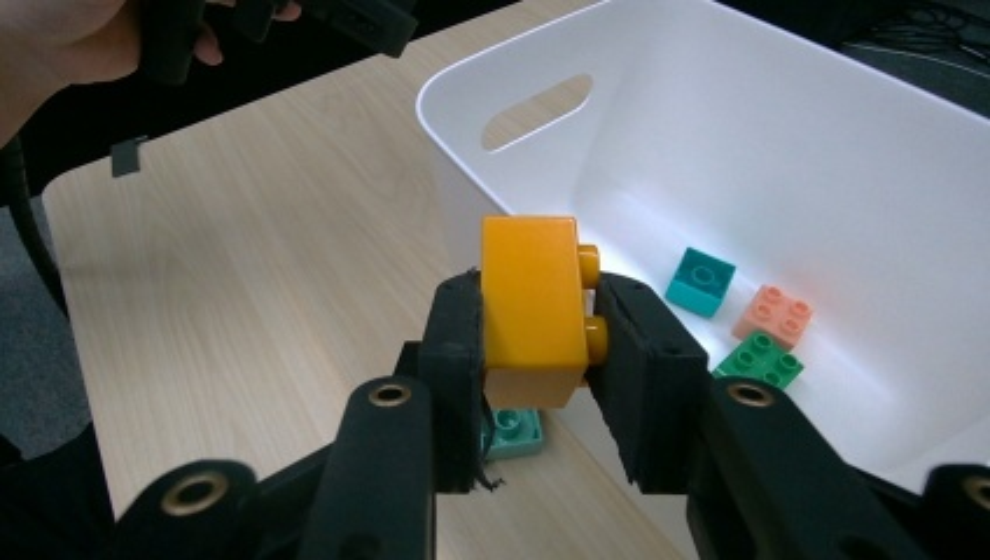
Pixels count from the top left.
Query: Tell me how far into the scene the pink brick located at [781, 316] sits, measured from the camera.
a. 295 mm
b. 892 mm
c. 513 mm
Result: a
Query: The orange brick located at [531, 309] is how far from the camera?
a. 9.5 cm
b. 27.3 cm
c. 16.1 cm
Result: a
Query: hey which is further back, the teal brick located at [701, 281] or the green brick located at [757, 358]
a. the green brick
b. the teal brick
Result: b
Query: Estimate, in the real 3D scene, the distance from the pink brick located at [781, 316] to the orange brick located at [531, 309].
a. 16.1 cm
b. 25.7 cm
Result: b
